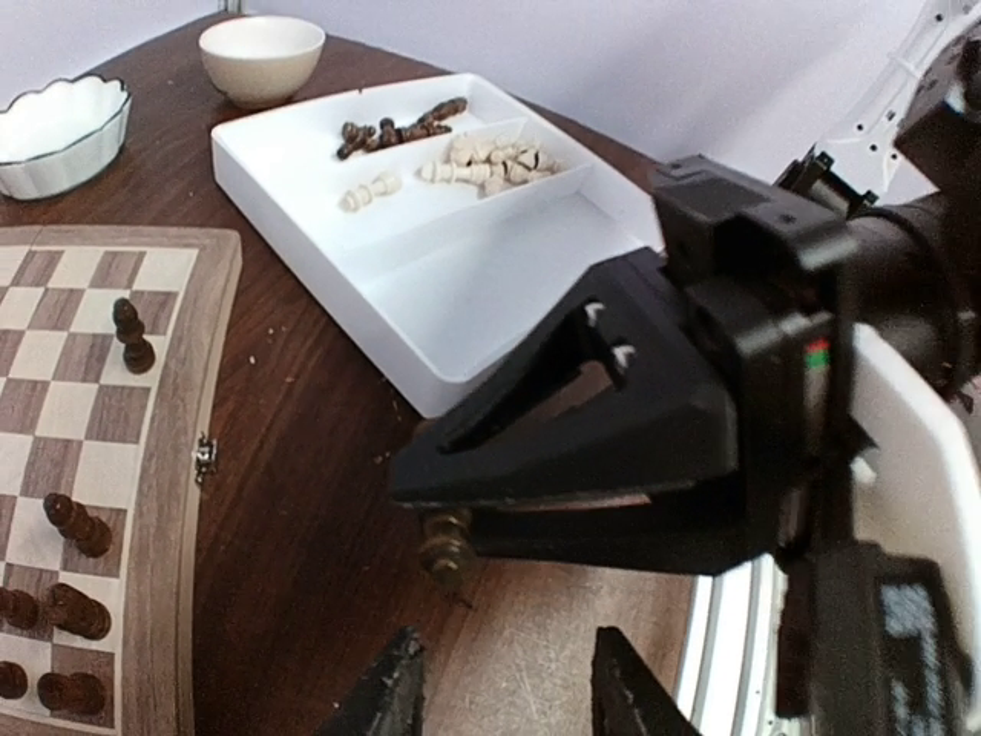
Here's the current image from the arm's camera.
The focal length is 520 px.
Sideways, where's the chessboard near (103,430) compared to the fingertips? I need it in centimeters.
Answer:
Left 18.6cm
Sideways, where's the white tray near (440,275) compared to the fingertips? I need it in centimeters.
Answer:
Left 4.6cm
How far does the hand have to reach forward to get level with the chessboard near (103,430)? I need it in centimeters.
Answer:
About 9.6cm
Determine the vertical component, in the gripper camera image, of the white tray near (440,275)'s offset from the gripper's pointing line. I need it in centimeters.
Answer:
Up 1.5cm
